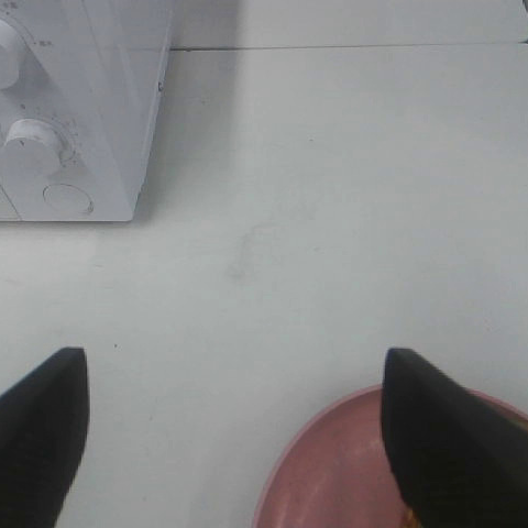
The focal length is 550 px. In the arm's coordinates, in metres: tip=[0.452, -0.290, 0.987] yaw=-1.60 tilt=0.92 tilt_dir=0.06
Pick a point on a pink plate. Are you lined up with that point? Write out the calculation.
Pink plate: at (330, 481)
Spot straight below the gripper: (274, 508)
Gap right in the image ≈ 0.035 m
Gap up in the image ≈ 0.015 m
Image right, in the arm's axes = (cos(yaw), sin(yaw)) = (cos(-1.60), sin(-1.60)) = (-0.029, -1.000)
Image up, in the arm's axes = (-sin(yaw), cos(yaw)) = (1.000, -0.029)
Move = gap right * image right + gap up * image up = 0.035 * (-0.029, -1.000) + 0.015 * (1.000, -0.029) = (0.014, -0.035) m
Goal = tip + move = (0.452, -0.290) + (0.014, -0.035) = (0.466, -0.325) m
Distance to move = sqrt(0.014^2 + (-0.035)^2) = 0.038 m
Lined up (within 0.02 m)? 0.038 >= 0.02, so no
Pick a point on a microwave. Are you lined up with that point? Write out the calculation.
Microwave: at (22, 101)
Spot straight below the gripper: (274, 508)
Gap right in the image ≈ -0.143 m
Gap up in the image ≈ 0.220 m
Image right, in the arm's axes = (cos(yaw), sin(yaw)) = (cos(-1.60), sin(-1.60)) = (-0.029, -1.000)
Image up, in the arm's axes = (-sin(yaw), cos(yaw)) = (1.000, -0.029)
Move = gap right * image right + gap up * image up = -0.143 * (-0.029, -1.000) + 0.220 * (1.000, -0.029) = (0.224, 0.137) m
Goal = tip + move = (0.452, -0.290) + (0.224, 0.137) = (0.676, -0.153) m
Distance to move = sqrt(0.224^2 + 0.137^2) = 0.263 m
Lined up (within 0.02 m)? 0.263 >= 0.02, so no
